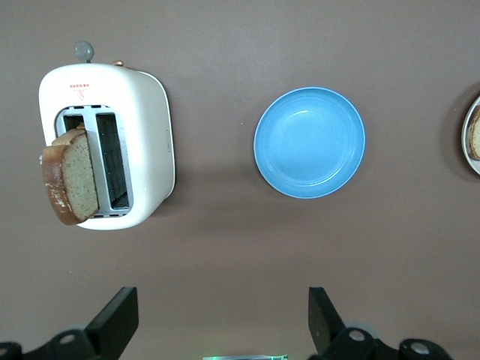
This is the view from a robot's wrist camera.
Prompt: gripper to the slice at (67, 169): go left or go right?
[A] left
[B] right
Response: A

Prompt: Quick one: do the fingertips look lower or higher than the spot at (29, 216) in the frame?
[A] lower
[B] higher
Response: A

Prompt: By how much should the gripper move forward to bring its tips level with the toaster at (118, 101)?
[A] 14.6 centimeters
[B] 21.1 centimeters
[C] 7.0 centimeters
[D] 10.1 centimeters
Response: B

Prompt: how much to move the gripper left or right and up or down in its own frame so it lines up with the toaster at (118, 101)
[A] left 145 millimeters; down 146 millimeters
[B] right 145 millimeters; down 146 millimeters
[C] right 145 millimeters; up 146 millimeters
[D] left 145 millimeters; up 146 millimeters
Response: D

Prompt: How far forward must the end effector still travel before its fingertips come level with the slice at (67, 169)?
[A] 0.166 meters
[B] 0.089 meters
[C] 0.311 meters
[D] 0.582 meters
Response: A

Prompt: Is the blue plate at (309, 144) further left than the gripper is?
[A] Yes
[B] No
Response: B

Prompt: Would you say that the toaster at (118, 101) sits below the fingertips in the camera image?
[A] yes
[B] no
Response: B

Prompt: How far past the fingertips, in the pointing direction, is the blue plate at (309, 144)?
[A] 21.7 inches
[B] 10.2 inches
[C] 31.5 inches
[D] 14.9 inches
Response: D

